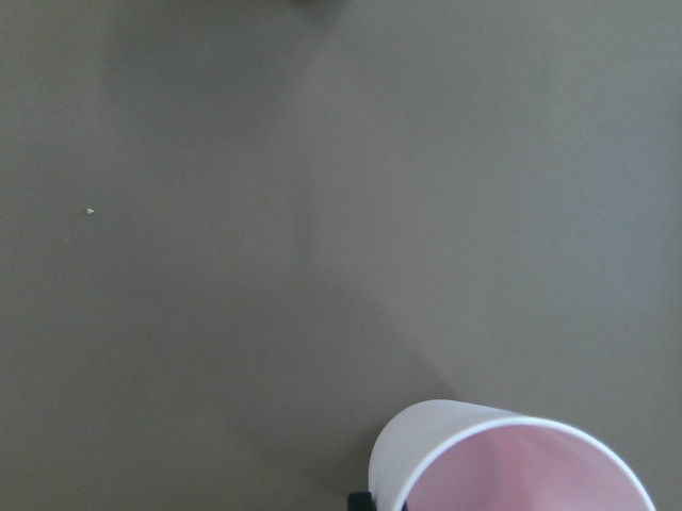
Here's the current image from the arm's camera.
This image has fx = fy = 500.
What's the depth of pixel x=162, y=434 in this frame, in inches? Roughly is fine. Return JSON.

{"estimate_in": 8}

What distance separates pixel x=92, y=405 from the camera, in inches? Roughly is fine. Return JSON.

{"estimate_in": 8}

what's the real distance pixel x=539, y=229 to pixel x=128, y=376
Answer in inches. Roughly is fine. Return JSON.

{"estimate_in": 7}

